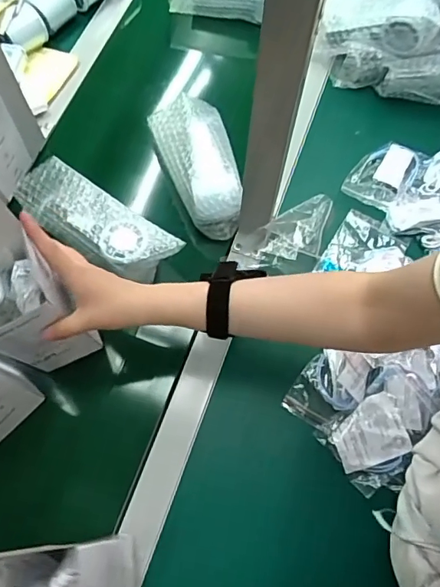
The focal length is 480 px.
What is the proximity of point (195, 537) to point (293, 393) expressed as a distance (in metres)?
0.197

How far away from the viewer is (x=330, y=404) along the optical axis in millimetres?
550

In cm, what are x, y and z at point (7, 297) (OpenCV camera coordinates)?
(-19.6, 0.3, 44.0)

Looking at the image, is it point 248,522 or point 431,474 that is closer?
point 431,474

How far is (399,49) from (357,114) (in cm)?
9.6

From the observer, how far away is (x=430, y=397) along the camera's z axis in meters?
0.554

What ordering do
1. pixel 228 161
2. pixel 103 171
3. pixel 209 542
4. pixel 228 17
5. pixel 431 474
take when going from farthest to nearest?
pixel 103 171 → pixel 228 17 → pixel 228 161 → pixel 209 542 → pixel 431 474

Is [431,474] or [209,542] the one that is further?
[209,542]

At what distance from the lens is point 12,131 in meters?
0.577

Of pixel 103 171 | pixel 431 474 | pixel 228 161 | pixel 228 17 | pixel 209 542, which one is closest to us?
pixel 431 474

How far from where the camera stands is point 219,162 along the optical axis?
2.013 feet

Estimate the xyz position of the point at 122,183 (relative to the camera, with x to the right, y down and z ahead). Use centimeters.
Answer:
(-24.4, -27.3, 119.1)

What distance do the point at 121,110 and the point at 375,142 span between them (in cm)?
63.0

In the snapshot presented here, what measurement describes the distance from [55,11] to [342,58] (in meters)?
0.437

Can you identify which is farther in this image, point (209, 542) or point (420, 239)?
point (420, 239)

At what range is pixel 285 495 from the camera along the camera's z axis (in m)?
0.572

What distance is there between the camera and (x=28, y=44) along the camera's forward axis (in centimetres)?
70.6

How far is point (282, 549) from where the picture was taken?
0.542m

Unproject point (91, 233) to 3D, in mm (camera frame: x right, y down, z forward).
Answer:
(-153, -71, 568)

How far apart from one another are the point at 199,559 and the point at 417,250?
0.457 m

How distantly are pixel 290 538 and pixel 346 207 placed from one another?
0.413 meters

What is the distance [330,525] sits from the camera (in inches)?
21.71

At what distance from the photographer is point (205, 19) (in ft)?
2.583
